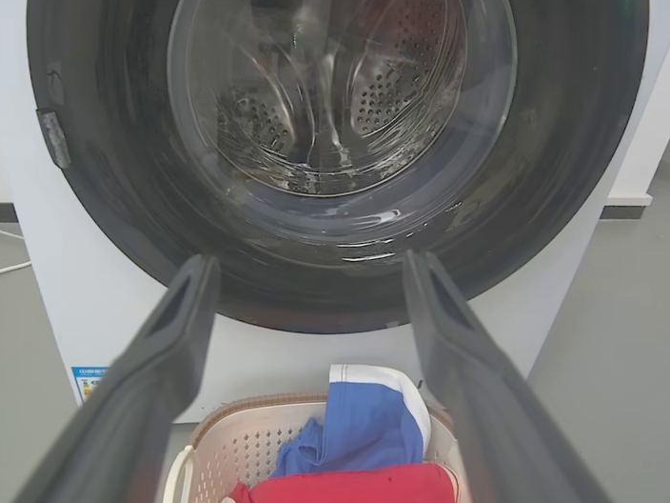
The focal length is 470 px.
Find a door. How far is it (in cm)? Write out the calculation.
Location: (108, 48)
Endpoints: (38, 119), (624, 119)
Span in the image = 624 - 38 = 586 px
Physical span ~ 48.5 cm
Depth = focal length * physical span / span in the image = 470 * 48.5 / 586 = 38.9 cm
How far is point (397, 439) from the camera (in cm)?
51.9
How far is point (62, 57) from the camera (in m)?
0.35
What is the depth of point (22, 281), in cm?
91.4
